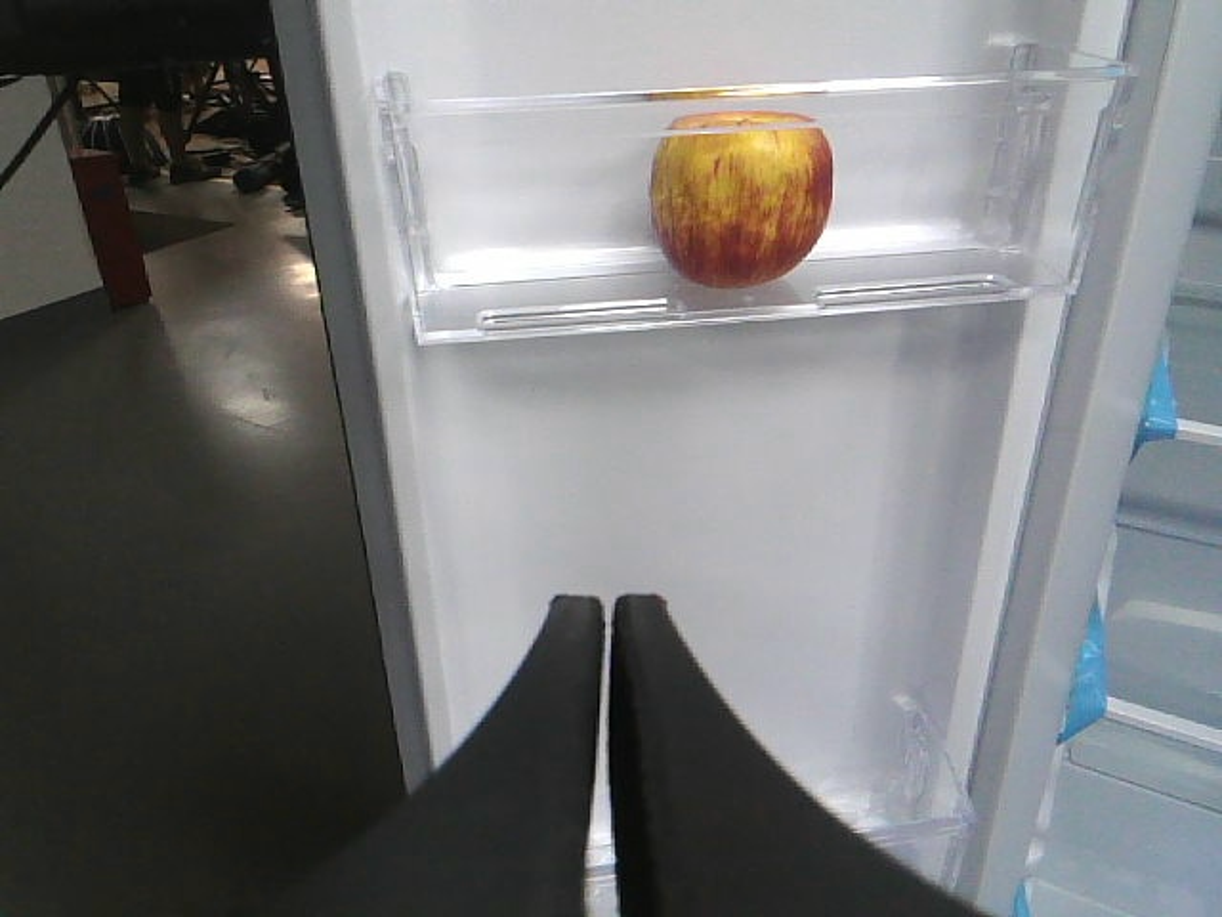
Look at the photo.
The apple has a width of 71 mm.
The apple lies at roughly 350 mm from the camera.
